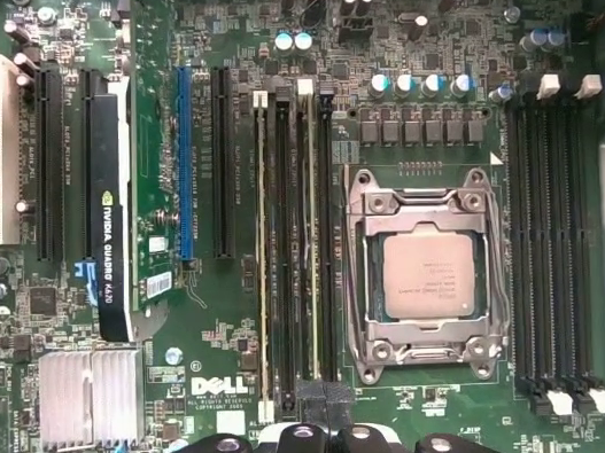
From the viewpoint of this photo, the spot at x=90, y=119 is 0.208 m away.
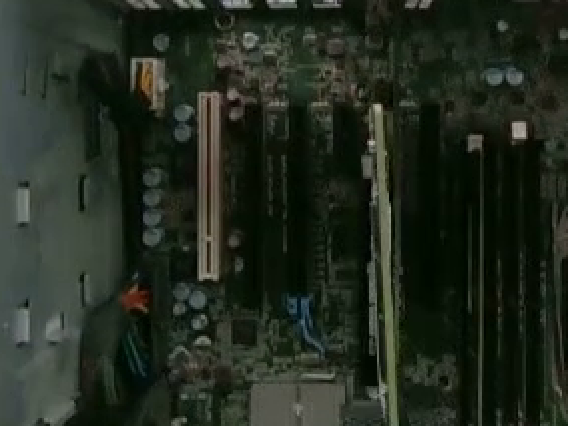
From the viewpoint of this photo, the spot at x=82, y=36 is 0.314 m away.
